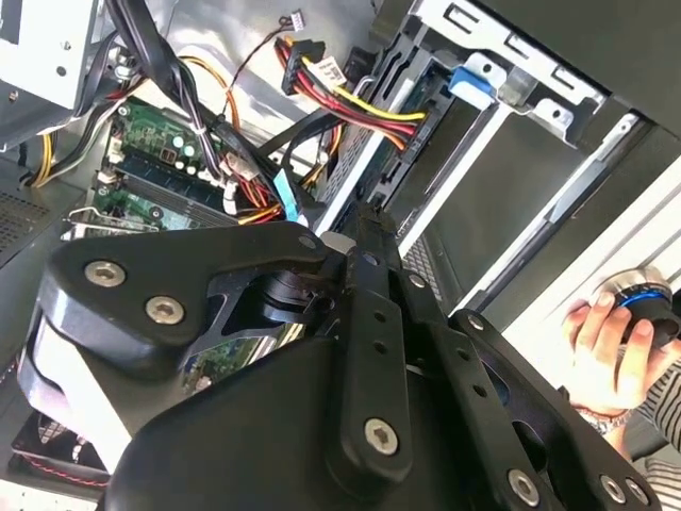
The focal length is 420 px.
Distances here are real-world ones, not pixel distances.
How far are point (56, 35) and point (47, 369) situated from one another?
135mm

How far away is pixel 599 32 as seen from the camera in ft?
0.460

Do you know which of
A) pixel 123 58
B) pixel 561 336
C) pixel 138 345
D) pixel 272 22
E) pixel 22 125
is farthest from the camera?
pixel 561 336

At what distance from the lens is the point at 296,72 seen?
184mm

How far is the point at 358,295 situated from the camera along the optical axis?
95 millimetres

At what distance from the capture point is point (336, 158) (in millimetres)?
261

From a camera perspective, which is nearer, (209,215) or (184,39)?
(184,39)

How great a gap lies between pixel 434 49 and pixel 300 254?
0.118 metres

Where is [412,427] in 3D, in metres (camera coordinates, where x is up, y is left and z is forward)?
(-0.031, -0.013, 0.076)

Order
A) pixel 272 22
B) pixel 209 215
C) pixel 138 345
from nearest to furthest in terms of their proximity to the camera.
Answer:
pixel 138 345 → pixel 272 22 → pixel 209 215

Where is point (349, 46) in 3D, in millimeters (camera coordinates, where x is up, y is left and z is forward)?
(147, -8, 298)

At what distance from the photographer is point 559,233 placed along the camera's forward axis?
183 mm

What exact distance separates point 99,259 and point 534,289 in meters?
0.185

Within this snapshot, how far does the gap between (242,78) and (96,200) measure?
0.155 m

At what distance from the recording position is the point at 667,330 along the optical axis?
1.275 ft

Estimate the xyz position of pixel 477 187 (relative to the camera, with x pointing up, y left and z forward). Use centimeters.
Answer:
(4.5, -9.5, 29.0)

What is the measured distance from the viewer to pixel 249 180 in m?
0.278

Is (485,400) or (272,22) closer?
(485,400)

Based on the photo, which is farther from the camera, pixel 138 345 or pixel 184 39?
pixel 184 39

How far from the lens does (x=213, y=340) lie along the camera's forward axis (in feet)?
0.317

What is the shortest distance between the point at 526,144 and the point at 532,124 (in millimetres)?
12

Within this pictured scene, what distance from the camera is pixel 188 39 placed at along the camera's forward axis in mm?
295

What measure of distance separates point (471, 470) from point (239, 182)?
24.3 cm
